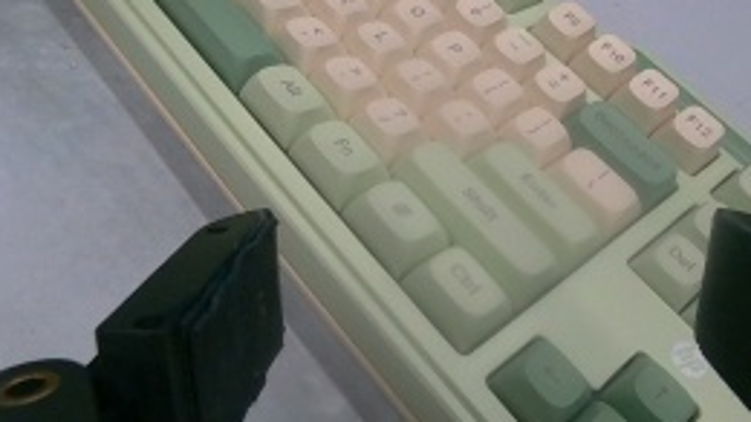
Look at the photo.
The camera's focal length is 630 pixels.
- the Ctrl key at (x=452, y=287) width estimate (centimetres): 2.2
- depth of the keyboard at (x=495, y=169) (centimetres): 17.1
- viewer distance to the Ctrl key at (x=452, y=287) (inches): 5.8
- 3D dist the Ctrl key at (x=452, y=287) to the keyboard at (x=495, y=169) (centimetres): 4.1
